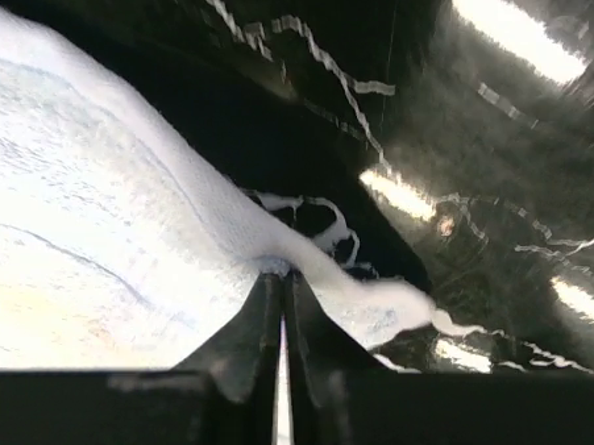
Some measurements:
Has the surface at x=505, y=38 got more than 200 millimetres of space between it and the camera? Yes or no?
No
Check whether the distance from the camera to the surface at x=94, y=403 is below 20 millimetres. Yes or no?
No
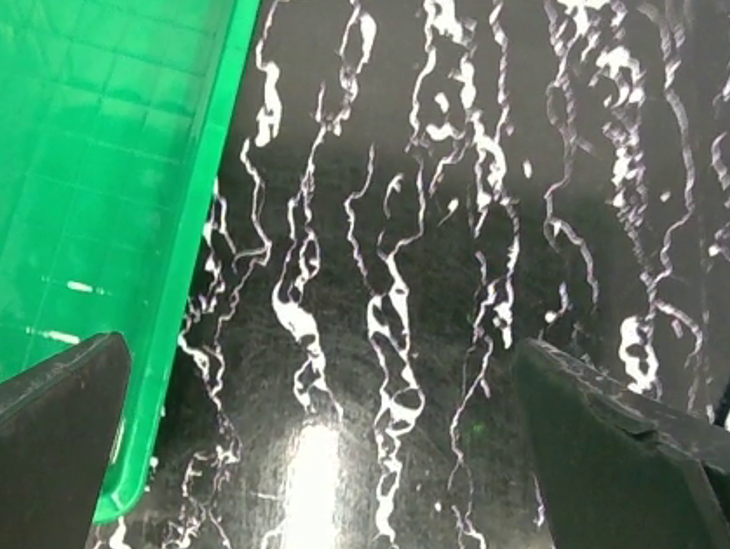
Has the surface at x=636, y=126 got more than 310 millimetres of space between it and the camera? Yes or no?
Yes
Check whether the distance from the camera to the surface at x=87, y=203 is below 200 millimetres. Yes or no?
No
